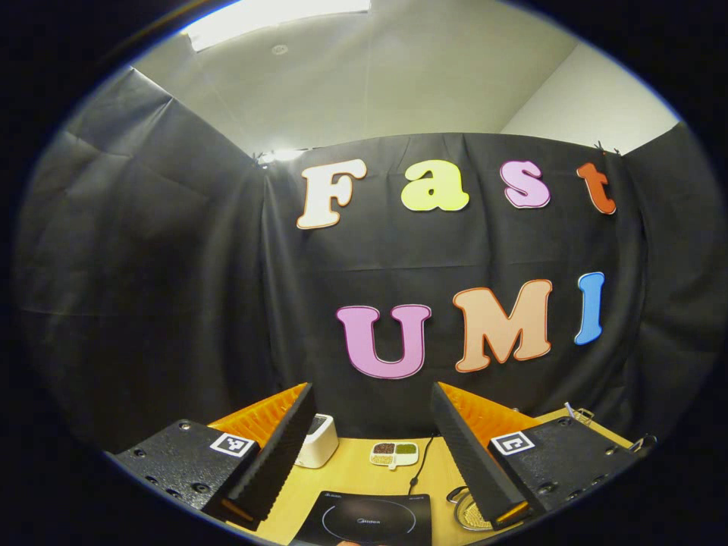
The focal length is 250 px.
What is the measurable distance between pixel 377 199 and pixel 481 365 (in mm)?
671

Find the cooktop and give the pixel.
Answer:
(367, 522)

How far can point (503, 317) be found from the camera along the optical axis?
617 millimetres

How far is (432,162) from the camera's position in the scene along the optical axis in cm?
71.6

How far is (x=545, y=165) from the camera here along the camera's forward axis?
2.129 ft

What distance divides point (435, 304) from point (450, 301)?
4.6 cm

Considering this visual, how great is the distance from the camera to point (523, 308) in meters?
0.609

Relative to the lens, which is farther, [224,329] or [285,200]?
[285,200]

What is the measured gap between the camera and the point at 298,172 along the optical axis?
0.817 metres

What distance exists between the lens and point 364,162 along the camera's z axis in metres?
0.769

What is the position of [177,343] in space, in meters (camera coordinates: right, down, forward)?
(-0.418, 0.176, 0.401)

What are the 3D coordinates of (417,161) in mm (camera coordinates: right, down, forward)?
(179, -435, 736)

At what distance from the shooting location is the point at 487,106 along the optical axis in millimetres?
1411

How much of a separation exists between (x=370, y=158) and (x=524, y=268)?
0.660 metres

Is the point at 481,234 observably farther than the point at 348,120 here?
No

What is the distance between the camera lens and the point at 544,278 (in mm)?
618

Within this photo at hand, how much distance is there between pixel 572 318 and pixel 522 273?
0.280m

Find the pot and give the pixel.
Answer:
(470, 516)
